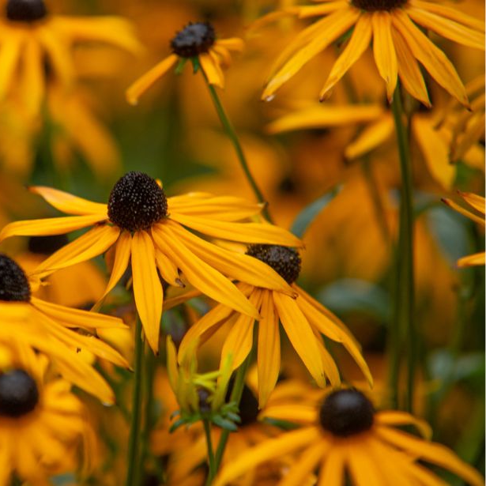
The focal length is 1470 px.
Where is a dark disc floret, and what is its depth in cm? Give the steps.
Location: (137, 202)
Edges: (110, 219), (161, 187)
Size in the image = sqrt((161 - 110)^2 + (219 - 187)^2) = 60 px
Physical size: about 1.5 cm
Distance = focal length * physical size / size in the image = 1470 * 1.5 / 60 = 36.8 cm
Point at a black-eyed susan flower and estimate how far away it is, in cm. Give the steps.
Location: (160, 243)
Edges: (6, 226), (298, 245)
Size in the image = sqrt((298 - 6)^2 + (245 - 226)^2) = 293 px
Physical size: about 7.3 cm
Distance = focal length * physical size / size in the image = 1470 * 7.3 / 293 = 36.6 cm
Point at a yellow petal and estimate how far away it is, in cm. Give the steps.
Location: (146, 286)
Edges: (140, 231), (156, 352)
Size in the image = sqrt((156 - 140)^2 + (352 - 231)^2) = 122 px
Physical size: about 2.9 cm
Distance = focal length * physical size / size in the image = 1470 * 2.9 / 122 = 34.9 cm
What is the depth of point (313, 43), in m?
0.393
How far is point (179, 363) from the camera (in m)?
0.352
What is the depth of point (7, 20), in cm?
52.8
